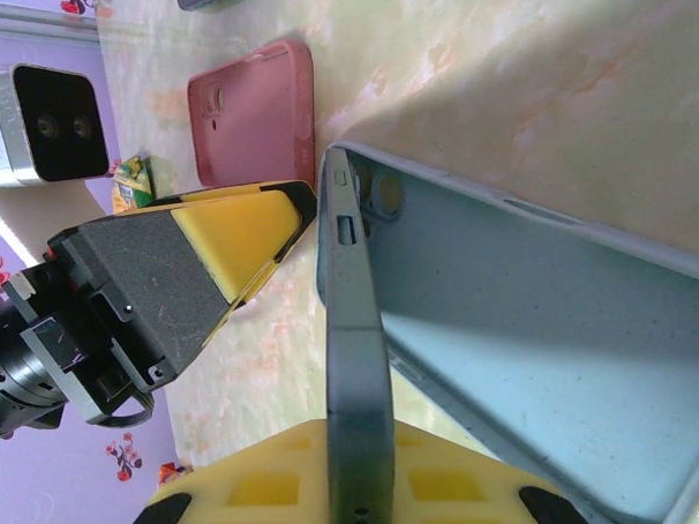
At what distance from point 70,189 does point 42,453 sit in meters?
0.614

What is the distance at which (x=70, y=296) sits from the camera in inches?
6.35

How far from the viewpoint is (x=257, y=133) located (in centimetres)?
25.2

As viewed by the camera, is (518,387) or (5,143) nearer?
(518,387)

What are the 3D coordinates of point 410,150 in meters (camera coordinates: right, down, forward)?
(0.021, -0.039, 0.158)

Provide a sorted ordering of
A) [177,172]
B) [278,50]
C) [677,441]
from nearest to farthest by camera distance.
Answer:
[677,441]
[278,50]
[177,172]

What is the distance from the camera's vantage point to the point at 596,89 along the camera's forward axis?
4.12 inches

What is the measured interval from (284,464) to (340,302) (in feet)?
0.090

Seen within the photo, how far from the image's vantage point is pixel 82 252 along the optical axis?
0.500 ft

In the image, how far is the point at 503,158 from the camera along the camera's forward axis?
0.420 ft

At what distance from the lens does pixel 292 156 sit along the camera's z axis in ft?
0.729

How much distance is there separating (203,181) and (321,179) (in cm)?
17.8

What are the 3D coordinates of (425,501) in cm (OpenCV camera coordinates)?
(1.0, 3.3, 6.1)

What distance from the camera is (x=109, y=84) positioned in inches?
24.86

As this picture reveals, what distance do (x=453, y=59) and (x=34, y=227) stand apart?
0.545 ft

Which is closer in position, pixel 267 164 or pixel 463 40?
pixel 463 40

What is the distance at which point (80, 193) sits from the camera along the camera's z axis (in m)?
0.189

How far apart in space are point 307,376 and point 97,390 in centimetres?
11.4

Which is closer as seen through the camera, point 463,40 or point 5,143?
point 463,40

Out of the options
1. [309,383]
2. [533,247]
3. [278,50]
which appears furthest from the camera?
[309,383]

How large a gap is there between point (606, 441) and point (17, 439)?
0.747 metres

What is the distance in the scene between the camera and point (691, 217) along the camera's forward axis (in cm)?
9.3

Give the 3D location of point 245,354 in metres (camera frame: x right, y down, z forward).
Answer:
(-0.076, 0.068, 0.327)
